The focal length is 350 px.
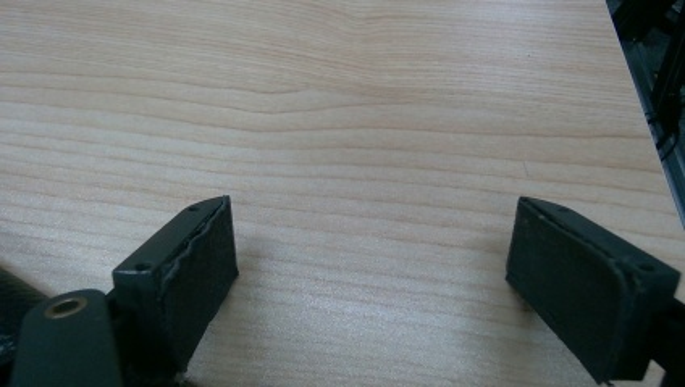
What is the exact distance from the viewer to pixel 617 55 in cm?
14.3

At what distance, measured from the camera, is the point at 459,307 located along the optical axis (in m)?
0.095

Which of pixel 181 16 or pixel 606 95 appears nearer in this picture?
pixel 606 95

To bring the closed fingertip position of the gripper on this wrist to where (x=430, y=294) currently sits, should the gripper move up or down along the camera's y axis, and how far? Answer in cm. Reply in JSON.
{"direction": "down", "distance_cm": 2.1}

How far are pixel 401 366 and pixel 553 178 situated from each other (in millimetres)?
78

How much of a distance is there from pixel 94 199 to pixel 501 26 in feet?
0.562

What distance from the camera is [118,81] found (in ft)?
0.451

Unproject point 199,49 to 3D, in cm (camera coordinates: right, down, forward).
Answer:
(-6.0, -6.0, 14.6)

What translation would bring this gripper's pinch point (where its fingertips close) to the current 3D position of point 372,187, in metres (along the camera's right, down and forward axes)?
(0.001, -0.008, 0.001)

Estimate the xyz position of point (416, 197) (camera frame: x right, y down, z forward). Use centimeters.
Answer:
(2.4, 0.1, 11.2)

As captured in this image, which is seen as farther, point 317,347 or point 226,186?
point 226,186

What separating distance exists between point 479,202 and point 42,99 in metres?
0.164

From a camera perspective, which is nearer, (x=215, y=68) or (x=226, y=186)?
(x=226, y=186)

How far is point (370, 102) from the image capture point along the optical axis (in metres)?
0.131

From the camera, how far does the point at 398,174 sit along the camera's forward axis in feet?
0.379

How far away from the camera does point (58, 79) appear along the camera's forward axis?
138mm

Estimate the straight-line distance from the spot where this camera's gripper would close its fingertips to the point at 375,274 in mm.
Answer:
21

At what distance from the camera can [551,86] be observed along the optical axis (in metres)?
0.135

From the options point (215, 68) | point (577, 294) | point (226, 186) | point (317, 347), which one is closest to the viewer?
point (577, 294)

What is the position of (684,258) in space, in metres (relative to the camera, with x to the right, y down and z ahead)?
(0.099, 0.019, 0.102)

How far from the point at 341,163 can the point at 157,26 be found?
4.30 inches

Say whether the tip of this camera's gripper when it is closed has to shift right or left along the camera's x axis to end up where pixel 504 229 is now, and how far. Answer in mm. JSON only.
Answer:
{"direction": "right", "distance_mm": 40}

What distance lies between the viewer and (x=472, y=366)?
8.8 centimetres

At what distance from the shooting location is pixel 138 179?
115mm

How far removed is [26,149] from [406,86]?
138mm

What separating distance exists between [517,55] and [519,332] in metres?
0.109

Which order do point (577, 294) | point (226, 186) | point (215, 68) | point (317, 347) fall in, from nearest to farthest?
point (577, 294)
point (317, 347)
point (226, 186)
point (215, 68)
